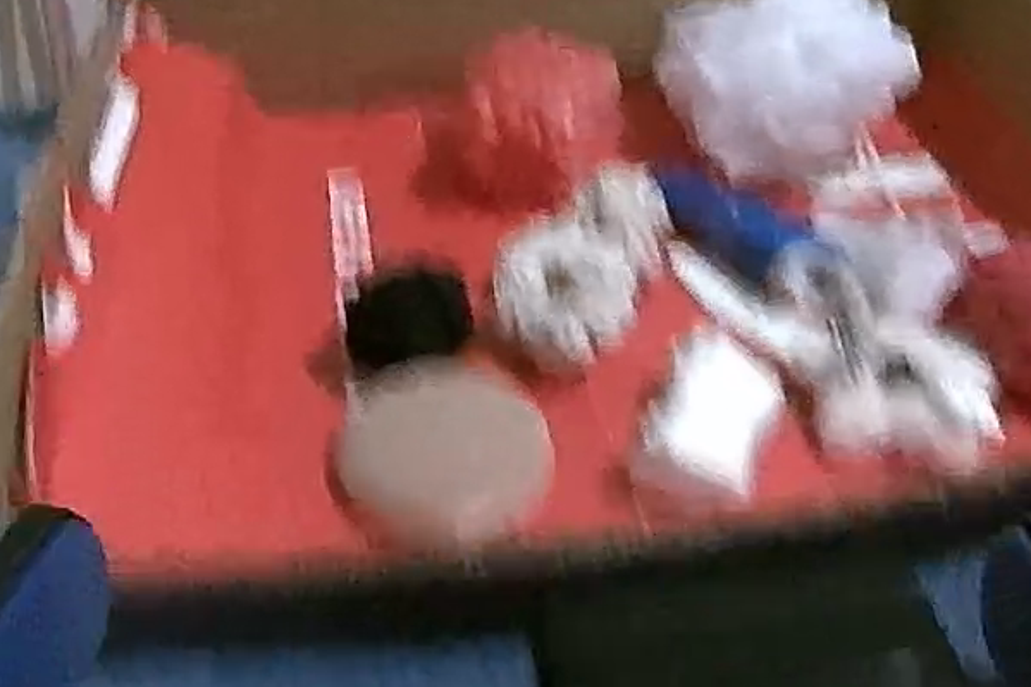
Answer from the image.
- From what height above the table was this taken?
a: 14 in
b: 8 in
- b
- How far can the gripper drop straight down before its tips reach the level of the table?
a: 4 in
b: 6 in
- a
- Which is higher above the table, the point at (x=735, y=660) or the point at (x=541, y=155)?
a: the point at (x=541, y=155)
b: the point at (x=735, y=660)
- b
